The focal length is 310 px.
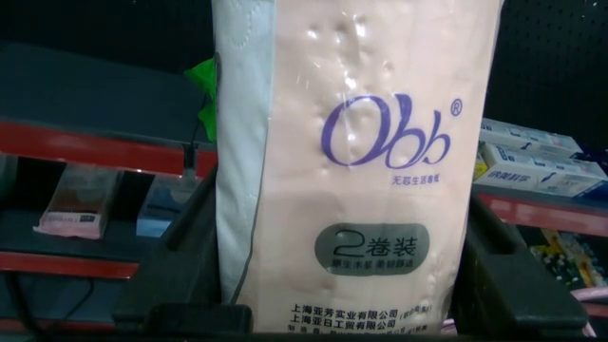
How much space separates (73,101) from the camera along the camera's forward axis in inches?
15.22

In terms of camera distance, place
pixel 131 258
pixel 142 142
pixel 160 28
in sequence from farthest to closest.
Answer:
1. pixel 131 258
2. pixel 160 28
3. pixel 142 142

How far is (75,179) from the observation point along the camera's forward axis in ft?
2.331

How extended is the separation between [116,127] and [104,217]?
0.423 meters

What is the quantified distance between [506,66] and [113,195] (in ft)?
2.928

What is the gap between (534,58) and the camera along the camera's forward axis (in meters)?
0.606

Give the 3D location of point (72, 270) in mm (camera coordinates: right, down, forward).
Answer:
(-483, 208, 654)

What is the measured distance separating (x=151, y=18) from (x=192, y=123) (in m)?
0.228

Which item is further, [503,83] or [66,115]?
[503,83]

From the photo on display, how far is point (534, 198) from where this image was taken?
0.461 m

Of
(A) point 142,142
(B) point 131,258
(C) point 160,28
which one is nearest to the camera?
(A) point 142,142

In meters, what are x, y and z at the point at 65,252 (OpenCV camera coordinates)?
(-0.500, 0.171, 0.656)

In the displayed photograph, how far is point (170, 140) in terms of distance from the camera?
376 mm

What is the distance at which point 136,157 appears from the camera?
0.362 m

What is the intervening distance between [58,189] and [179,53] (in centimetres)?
46.5

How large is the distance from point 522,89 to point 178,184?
800 mm

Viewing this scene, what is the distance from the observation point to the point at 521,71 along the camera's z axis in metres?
0.624

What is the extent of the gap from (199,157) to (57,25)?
32.0 cm

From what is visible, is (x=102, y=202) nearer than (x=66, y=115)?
No

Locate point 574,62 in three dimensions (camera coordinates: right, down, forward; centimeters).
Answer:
(54.1, -21.7, 61.7)

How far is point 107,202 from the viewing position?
707 mm

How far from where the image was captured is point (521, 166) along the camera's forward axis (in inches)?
16.37
